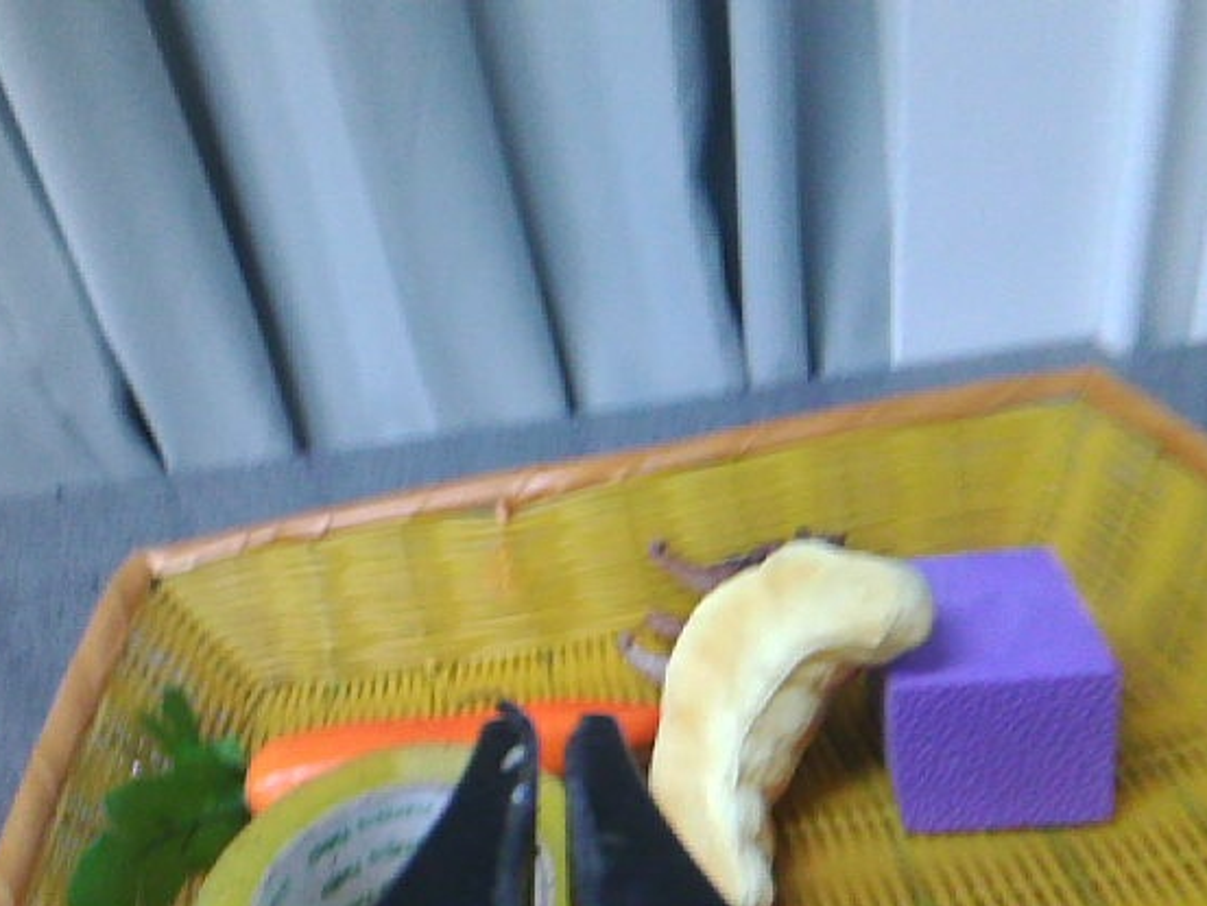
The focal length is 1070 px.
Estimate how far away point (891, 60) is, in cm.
53.1
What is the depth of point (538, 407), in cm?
61.7
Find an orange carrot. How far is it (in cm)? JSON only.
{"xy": [295, 760], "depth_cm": 34.3}
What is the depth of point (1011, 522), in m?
0.425
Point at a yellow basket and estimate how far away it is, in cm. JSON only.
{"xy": [380, 590], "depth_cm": 42.3}
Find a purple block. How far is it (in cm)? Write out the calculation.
Pixel: (1000, 690)
Edges: (996, 552), (1009, 829)
Apparent size = √((1009 - 996)² + (829 - 552)²) = 277 px
Actual size ≈ 8.3 cm
Distance from the camera = focal length · actual size / apparent size = 1070 · 8.3 / 277 = 32.1 cm
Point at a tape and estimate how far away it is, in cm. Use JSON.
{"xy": [304, 883], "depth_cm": 30.1}
